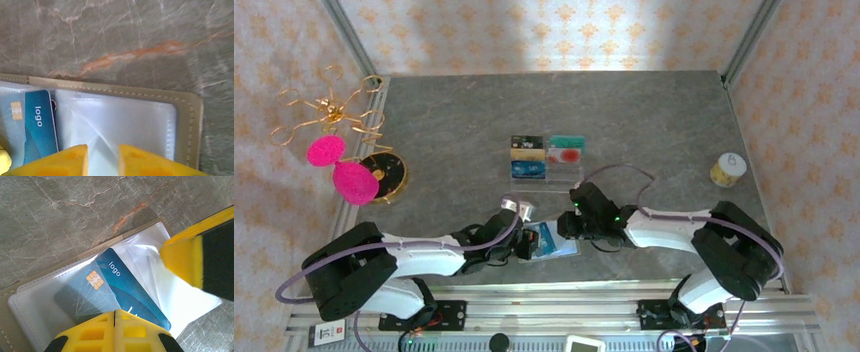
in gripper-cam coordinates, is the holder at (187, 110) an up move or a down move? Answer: Up.
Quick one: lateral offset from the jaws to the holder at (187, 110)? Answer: Right: 3.5 centimeters.
